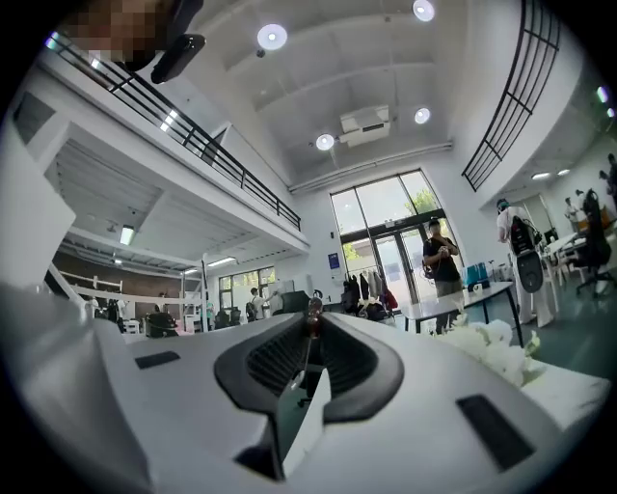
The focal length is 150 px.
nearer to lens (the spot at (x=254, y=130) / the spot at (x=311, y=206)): The spot at (x=254, y=130)
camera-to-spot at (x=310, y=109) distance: 324 cm
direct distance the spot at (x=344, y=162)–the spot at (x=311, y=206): 197 cm
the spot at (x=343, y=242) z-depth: 448 cm
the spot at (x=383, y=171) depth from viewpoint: 434 cm
